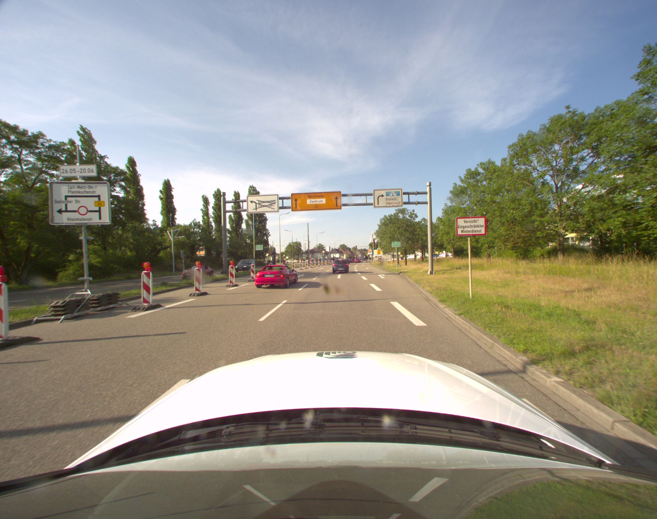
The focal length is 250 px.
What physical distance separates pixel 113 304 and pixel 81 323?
1.88 metres

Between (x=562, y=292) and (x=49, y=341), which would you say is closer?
(x=49, y=341)

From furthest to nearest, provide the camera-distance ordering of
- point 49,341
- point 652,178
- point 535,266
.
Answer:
1. point 535,266
2. point 652,178
3. point 49,341

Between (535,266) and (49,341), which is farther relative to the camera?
(535,266)

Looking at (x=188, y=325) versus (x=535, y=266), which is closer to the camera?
(x=188, y=325)

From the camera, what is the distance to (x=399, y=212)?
134 feet

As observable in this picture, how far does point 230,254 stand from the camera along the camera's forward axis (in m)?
65.3

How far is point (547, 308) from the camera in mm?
6527

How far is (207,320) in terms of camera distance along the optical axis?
6.13 metres

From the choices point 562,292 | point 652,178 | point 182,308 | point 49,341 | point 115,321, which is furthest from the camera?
point 652,178

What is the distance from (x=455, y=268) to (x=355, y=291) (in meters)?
14.9

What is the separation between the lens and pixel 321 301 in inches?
342

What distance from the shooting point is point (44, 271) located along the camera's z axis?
32.3 metres

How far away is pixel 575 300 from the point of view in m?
7.24

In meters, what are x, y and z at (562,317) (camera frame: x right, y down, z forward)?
(5.20, 1.32, 5.58)

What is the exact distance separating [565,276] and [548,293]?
430cm

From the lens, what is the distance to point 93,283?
21.3 metres

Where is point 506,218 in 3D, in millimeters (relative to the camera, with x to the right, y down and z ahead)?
(11646, -2618, 16555)

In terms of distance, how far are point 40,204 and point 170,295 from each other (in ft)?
65.0

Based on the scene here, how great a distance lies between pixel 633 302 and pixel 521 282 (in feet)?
15.4

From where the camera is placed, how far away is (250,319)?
6.22m

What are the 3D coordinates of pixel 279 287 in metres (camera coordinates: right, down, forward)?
(-2.85, 1.55, 13.02)

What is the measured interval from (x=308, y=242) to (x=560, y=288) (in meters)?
56.0
